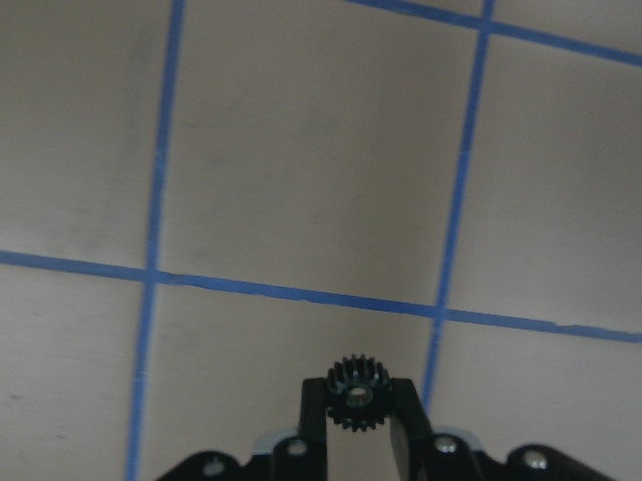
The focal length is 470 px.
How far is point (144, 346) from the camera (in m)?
0.374
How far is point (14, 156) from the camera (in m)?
0.347
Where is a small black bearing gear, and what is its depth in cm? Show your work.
Location: (357, 383)
Edge pixels: (359, 357), (359, 428)
Span in the image = 428 − 357 = 71 px
True span ≈ 2.3 cm
Distance = focal length × true span ÷ span in the image = 470 × 2.3 ÷ 71 = 15.2 cm
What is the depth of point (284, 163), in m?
0.371
